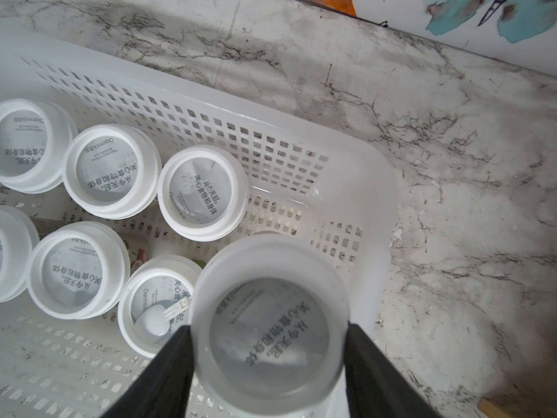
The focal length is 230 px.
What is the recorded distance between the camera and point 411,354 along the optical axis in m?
0.267

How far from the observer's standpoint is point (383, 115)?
27.5 centimetres

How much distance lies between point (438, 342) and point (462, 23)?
1.069ft

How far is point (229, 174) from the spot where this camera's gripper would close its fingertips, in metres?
0.111

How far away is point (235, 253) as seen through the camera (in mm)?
85

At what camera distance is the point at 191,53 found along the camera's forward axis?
263 millimetres

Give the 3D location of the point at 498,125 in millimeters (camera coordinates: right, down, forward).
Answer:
(248, -89, 283)

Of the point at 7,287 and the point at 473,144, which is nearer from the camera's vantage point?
the point at 7,287

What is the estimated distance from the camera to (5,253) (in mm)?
157

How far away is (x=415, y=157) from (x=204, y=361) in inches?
11.21

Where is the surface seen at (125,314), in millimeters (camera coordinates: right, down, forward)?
(-113, 72, 165)

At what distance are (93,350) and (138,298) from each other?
5.49 inches

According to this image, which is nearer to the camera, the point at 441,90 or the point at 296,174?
the point at 296,174

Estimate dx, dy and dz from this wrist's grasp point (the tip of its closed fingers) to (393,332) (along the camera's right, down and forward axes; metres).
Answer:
(0.131, 0.076, 0.171)

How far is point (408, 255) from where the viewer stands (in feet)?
0.889

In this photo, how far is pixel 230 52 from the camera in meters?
0.267

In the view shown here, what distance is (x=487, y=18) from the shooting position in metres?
0.257

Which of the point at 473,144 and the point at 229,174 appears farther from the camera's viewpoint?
the point at 473,144

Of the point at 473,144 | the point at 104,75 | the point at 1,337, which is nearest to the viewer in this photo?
the point at 104,75

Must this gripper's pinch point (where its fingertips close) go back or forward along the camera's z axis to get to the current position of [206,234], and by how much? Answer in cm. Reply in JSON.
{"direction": "forward", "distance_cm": 7.7}

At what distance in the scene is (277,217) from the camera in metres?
0.257

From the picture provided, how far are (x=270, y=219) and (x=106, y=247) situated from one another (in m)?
0.152

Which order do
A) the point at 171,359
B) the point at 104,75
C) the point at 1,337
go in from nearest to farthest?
the point at 171,359 < the point at 104,75 < the point at 1,337

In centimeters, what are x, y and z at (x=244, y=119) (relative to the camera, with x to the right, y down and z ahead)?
(-2.4, -5.7, 15.9)

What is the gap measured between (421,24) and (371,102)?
0.340 feet

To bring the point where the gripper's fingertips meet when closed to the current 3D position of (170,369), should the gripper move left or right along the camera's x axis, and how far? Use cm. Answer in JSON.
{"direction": "left", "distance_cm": 2.9}

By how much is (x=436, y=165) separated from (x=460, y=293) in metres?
0.134
